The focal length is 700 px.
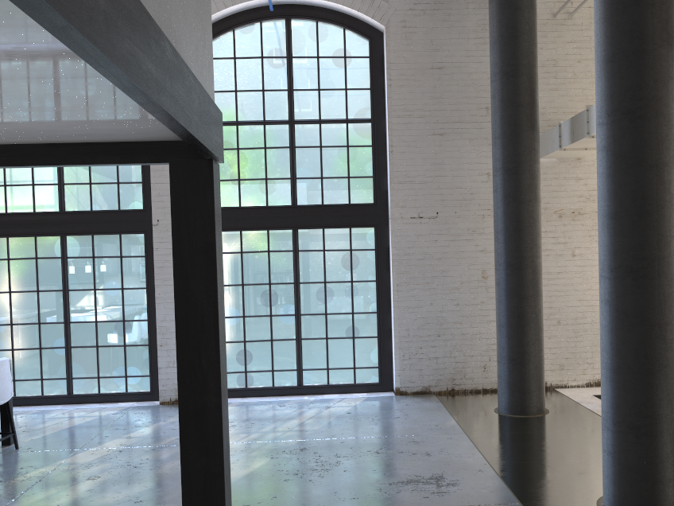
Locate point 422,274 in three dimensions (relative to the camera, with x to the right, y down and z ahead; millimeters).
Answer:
(1105, 273, 9077)

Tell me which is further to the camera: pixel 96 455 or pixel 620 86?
pixel 96 455

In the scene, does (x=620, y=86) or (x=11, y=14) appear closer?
(x=11, y=14)

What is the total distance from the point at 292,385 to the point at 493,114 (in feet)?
14.2

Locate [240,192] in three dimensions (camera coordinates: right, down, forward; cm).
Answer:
(-127, -79, 937)

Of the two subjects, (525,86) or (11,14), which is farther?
(525,86)

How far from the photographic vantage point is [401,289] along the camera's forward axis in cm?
907

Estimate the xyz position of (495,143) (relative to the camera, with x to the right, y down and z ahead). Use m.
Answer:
(1.77, -1.22, 7.84)

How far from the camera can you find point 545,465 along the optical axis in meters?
5.88

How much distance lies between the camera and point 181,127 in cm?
200

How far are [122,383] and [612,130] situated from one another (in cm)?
706

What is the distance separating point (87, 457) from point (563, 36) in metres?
7.50

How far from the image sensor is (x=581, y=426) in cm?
714

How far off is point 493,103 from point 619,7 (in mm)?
3207

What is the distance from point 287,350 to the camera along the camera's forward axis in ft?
30.7

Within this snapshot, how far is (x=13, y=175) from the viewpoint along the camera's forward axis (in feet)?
30.6

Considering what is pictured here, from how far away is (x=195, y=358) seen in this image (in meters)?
2.58

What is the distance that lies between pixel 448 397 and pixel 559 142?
3388mm

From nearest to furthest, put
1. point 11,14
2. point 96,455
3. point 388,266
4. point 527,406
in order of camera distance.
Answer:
point 11,14
point 96,455
point 527,406
point 388,266

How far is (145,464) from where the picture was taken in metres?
6.37

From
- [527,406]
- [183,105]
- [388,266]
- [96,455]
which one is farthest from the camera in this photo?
[388,266]

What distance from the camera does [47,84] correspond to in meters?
1.83

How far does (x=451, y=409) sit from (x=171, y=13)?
22.5 ft
